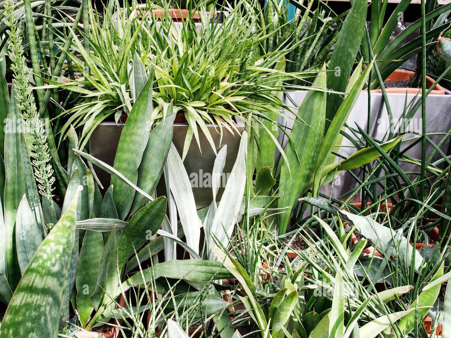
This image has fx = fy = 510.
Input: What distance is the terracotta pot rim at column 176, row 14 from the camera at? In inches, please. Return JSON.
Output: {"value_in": 54.2}
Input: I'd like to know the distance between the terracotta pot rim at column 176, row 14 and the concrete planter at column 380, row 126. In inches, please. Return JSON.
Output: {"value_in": 24.8}
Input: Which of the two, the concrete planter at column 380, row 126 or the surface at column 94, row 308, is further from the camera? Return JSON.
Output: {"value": "concrete planter at column 380, row 126"}
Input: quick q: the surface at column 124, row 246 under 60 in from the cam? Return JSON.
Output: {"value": true}
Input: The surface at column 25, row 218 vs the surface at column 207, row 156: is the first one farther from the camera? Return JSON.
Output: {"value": false}
